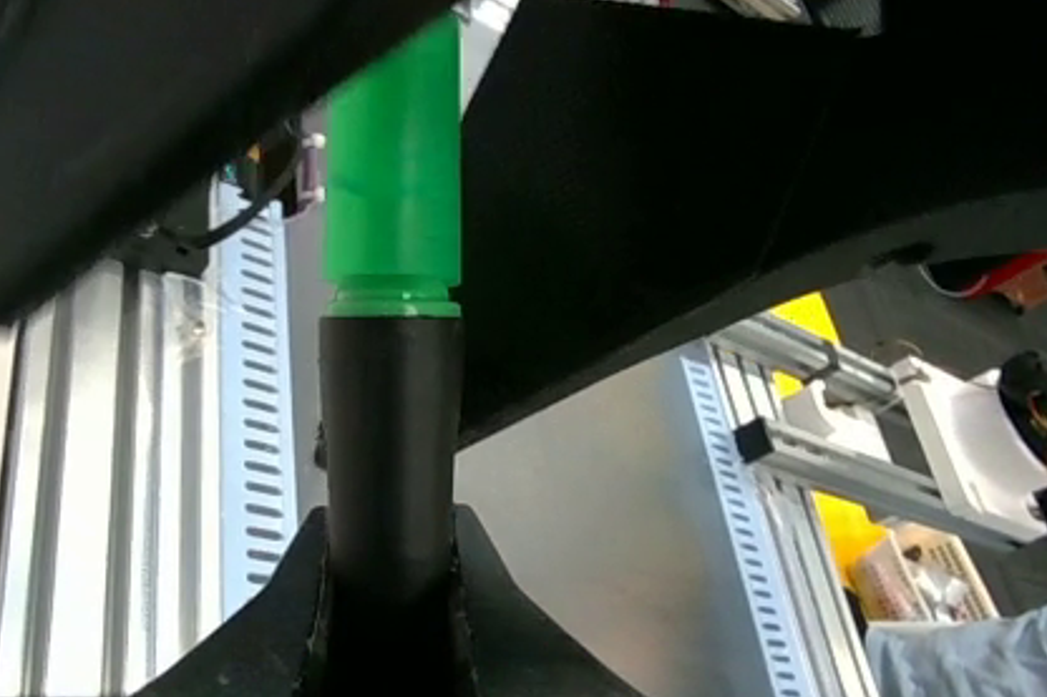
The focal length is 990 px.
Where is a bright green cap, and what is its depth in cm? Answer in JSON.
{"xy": [391, 174], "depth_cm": 10.5}
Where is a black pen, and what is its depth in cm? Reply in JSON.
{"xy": [391, 527], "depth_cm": 10.7}
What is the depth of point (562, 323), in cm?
12.5
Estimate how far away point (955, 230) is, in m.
0.11
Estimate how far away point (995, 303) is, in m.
4.41
